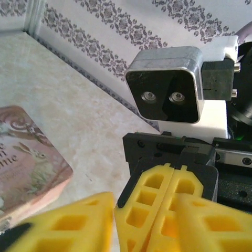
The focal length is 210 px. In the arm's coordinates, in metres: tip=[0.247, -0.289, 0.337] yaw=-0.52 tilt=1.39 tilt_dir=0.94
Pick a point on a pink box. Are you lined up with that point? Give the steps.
Pink box: at (15, 158)
Where the gripper would land if it went straight down: (121, 224)
Offset right in the image ≈ -0.097 m
Offset up in the image ≈ 0.168 m
Image right, in the arm's axes = (cos(yaw), sin(yaw)) = (cos(-0.52), sin(-0.52)) = (0.868, -0.497)
Image up, in the arm's axes = (-sin(yaw), cos(yaw)) = (0.497, 0.868)
Move = offset right · image right + offset up · image up = -0.097 · (0.868, -0.497) + 0.168 · (0.497, 0.868) = (-0.001, 0.194) m
Target = tip + move = (0.247, -0.289) + (-0.001, 0.194) = (0.246, -0.095) m
Length of the move = √((-0.001)² + 0.194²) = 0.194 m
Lined up (within 0.02 m)? 0.194 ≥ 0.02, so no
